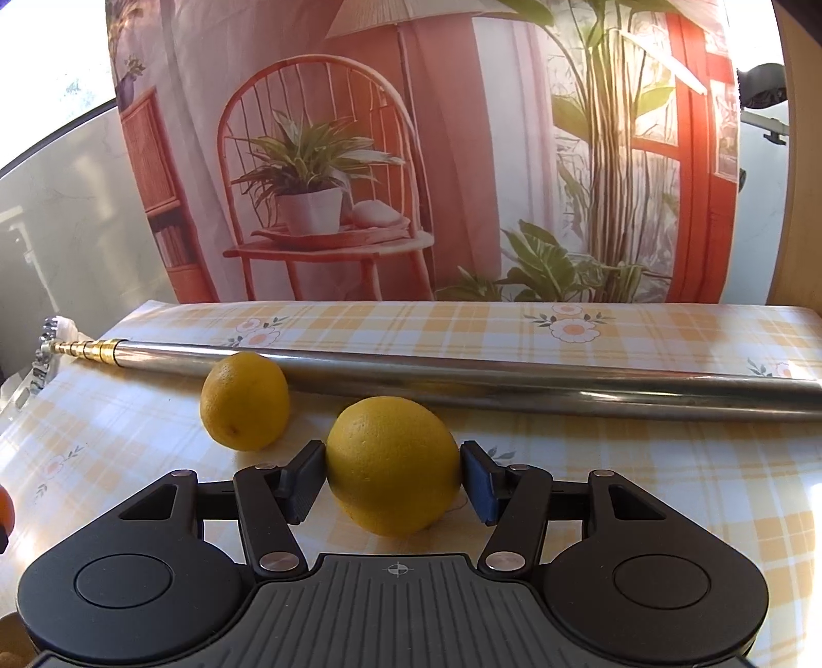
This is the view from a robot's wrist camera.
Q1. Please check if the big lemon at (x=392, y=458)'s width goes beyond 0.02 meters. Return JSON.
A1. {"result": true}

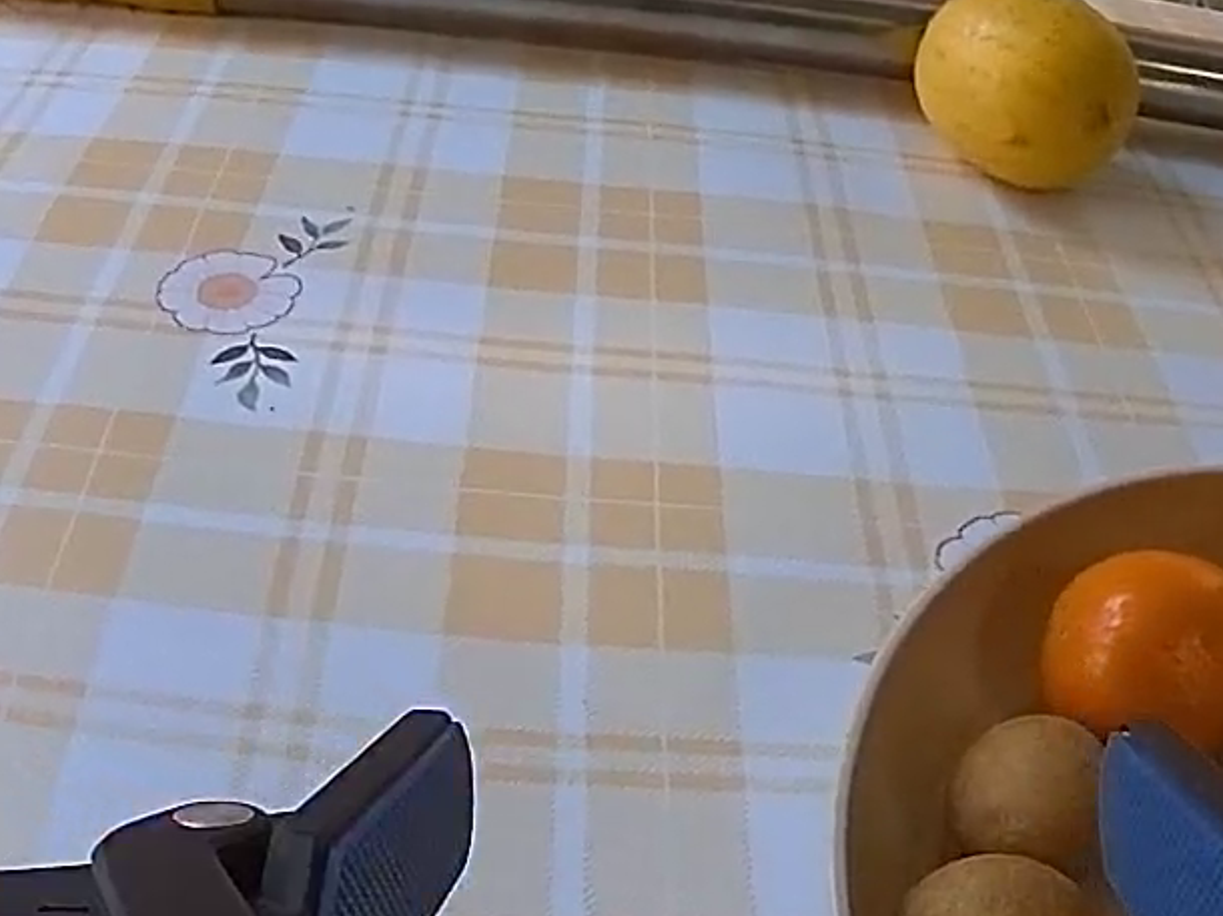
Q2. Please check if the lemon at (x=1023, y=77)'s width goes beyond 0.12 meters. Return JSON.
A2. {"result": false}

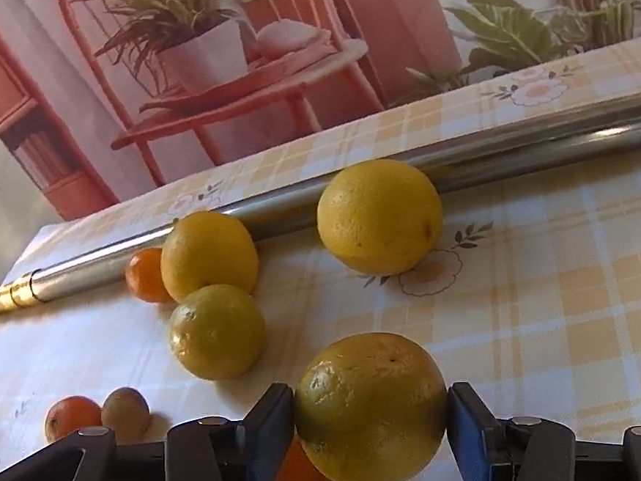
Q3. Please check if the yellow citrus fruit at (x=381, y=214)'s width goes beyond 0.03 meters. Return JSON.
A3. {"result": true}

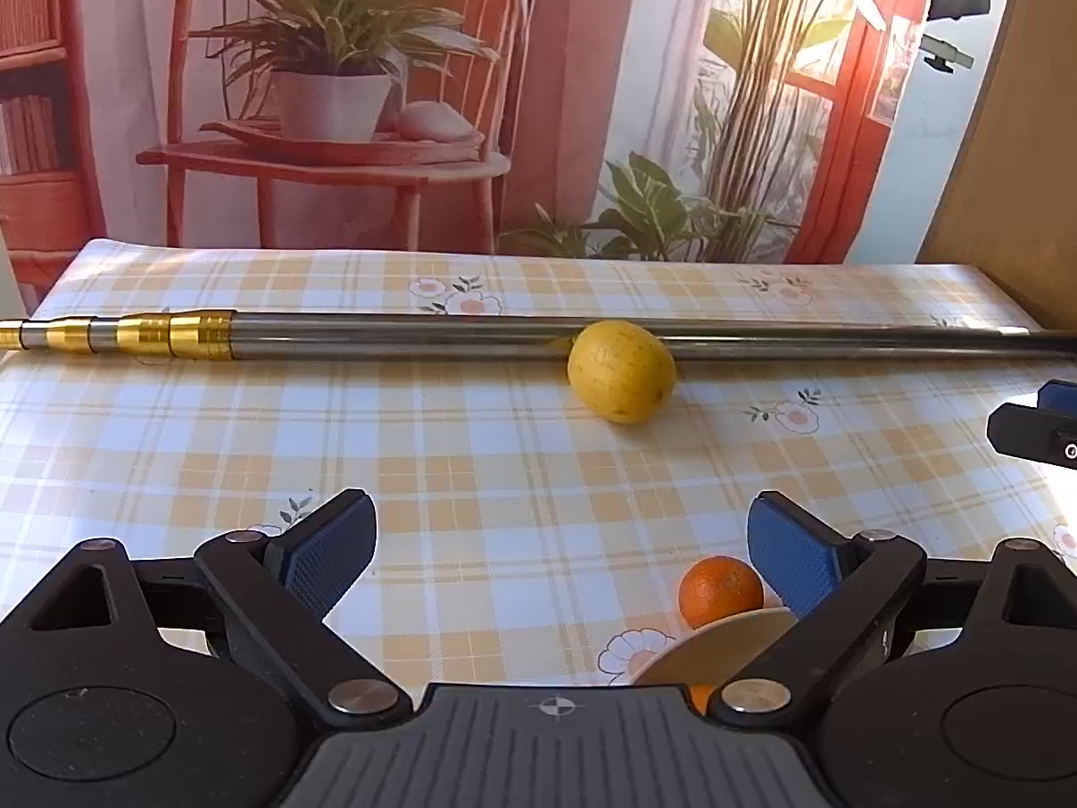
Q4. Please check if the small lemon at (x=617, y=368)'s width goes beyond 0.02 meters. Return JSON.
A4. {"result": true}

